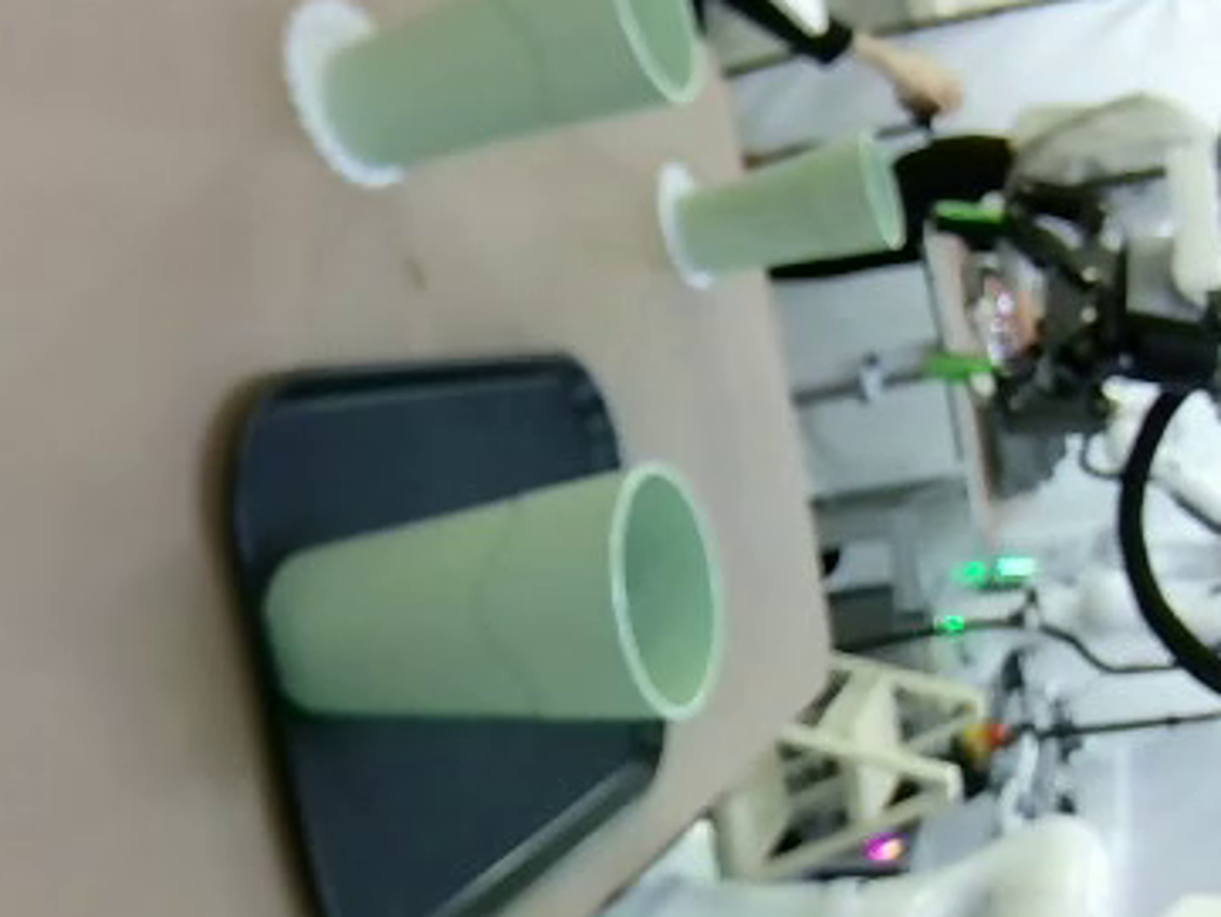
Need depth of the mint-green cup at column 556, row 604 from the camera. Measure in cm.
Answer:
39.3 cm
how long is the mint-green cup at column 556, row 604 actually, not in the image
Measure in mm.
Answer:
171 mm
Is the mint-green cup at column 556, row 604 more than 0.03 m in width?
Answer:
yes
